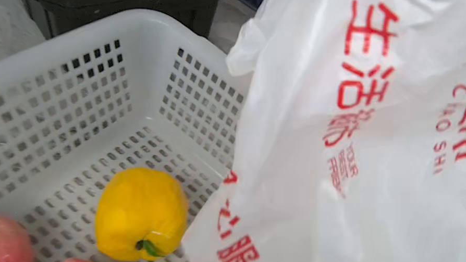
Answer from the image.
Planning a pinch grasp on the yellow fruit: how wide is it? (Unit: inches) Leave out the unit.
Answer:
2.7
